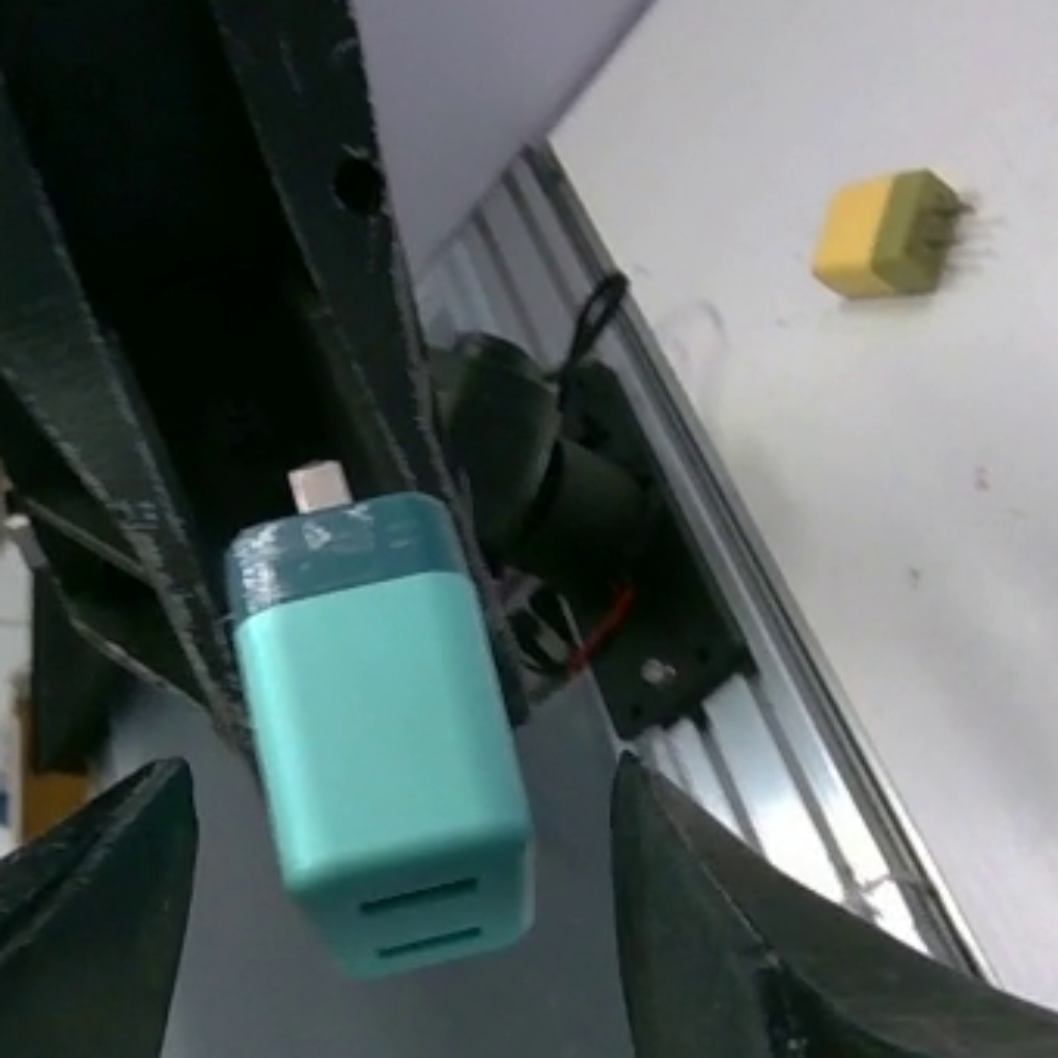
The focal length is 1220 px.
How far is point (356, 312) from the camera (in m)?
0.17
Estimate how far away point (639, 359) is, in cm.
60.3
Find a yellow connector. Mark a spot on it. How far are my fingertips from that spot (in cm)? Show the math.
Where the fingertips would meet: pixel (396, 786), depth ≈ 14.9 cm
Yellow connector: pixel (894, 228), depth ≈ 46.5 cm
Ahead = object depth - fingertip depth = 46.5 - 14.9 = 31.6 cm
Right of the fingertips ≈ 17.9 cm
Down from the fingertips ≈ -17.4 cm
Straight-line distance = √(ahead² + right² + down²) = √(31.6² + 17.9² + (-17.4)²) = 40.3 cm
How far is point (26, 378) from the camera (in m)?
0.17
